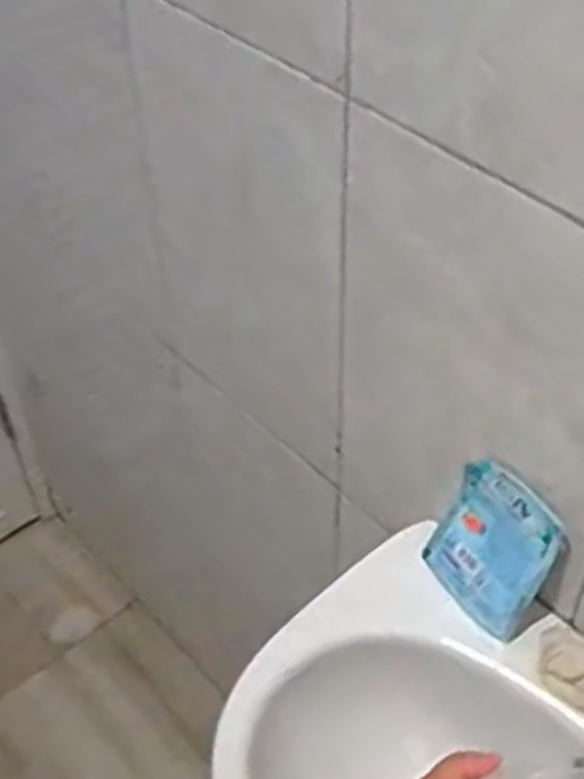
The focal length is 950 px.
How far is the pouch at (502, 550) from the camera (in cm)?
68.7
